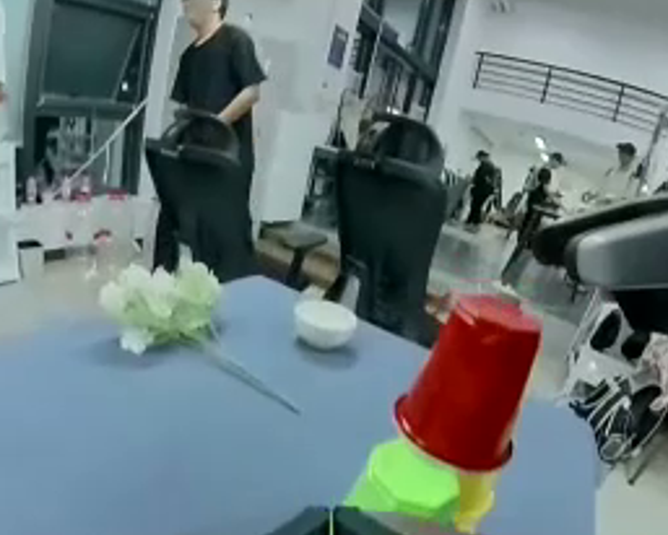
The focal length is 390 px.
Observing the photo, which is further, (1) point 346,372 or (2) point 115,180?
(2) point 115,180

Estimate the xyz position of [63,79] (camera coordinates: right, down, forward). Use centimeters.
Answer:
(-197.2, -145.5, 246.6)

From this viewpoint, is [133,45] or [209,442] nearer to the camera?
[209,442]

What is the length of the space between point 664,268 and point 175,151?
1318mm

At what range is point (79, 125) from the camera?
2661mm

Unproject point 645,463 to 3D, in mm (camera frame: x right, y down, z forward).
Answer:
(1530, 903, 1462)

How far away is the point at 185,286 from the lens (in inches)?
21.41

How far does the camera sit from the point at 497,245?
3.897 meters

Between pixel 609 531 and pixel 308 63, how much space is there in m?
4.453

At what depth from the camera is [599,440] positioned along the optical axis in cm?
159.0

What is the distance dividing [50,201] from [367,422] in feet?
9.522

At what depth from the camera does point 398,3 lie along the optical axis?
4588 mm

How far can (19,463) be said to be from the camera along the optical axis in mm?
266

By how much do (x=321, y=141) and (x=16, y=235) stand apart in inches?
116.76

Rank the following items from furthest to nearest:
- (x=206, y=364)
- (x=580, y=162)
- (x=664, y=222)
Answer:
(x=580, y=162) → (x=206, y=364) → (x=664, y=222)

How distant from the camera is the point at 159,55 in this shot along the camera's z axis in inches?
112.91

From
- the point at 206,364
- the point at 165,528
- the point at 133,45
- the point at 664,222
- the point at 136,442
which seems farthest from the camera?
the point at 133,45

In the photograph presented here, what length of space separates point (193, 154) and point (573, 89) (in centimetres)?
369.6

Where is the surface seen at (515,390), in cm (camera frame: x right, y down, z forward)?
(9.0, 5.9, 17.6)

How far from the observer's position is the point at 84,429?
33.1 centimetres

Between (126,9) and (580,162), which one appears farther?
(580,162)

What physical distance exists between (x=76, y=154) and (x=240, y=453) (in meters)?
3.198

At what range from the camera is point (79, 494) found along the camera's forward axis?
10.22 inches
